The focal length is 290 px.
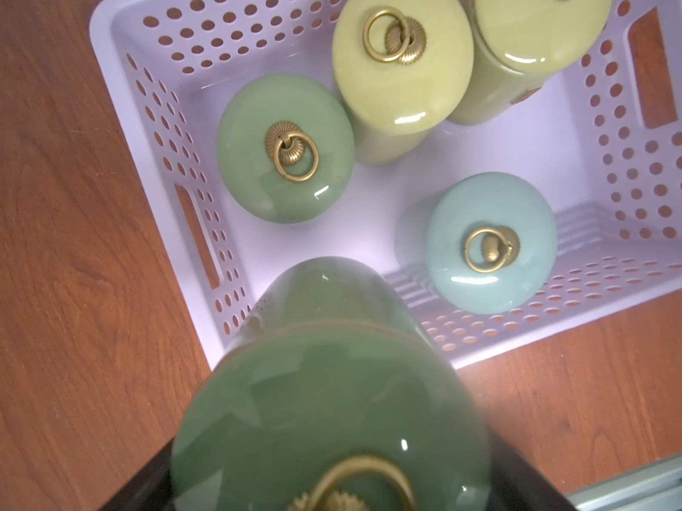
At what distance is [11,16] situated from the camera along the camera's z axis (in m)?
0.233

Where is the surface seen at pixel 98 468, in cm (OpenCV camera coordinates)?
(-22.7, 18.6, 25.9)

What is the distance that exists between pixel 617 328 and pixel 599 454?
118mm

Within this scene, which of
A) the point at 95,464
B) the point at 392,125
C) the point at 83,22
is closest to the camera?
the point at 392,125

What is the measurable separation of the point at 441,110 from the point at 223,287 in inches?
6.97

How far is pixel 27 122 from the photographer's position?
23.9 centimetres

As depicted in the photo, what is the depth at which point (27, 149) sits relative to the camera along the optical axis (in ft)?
0.788

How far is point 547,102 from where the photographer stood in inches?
9.96

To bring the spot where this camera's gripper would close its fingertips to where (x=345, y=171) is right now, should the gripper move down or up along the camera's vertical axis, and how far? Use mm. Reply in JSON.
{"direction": "up", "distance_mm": 98}

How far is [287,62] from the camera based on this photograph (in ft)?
0.800

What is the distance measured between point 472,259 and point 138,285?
0.890 ft

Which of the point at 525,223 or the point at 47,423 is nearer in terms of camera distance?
the point at 525,223

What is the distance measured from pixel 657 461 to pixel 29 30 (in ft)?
2.245

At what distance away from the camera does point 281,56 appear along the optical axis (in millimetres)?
242

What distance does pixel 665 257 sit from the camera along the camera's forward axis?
0.688 ft

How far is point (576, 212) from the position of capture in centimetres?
26.1

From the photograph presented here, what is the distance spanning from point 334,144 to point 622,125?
0.256m

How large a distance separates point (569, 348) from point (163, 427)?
38.8 cm

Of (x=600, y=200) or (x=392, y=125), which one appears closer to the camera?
(x=392, y=125)

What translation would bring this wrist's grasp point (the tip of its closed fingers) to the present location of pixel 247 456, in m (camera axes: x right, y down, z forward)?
(-0.017, -0.015, -0.039)

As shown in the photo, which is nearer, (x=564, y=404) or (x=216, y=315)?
(x=216, y=315)

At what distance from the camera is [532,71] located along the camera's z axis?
173mm

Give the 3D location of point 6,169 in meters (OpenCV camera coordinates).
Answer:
(-0.287, -0.070, 0.240)

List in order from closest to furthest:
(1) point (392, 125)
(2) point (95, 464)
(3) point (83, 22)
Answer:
(1) point (392, 125) → (3) point (83, 22) → (2) point (95, 464)

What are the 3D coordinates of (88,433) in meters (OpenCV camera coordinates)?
(-0.234, 0.154, 0.256)

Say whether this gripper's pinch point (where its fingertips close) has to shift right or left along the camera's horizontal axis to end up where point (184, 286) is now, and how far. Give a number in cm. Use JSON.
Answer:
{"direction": "left", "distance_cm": 9.3}

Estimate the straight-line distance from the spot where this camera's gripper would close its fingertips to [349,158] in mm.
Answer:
130
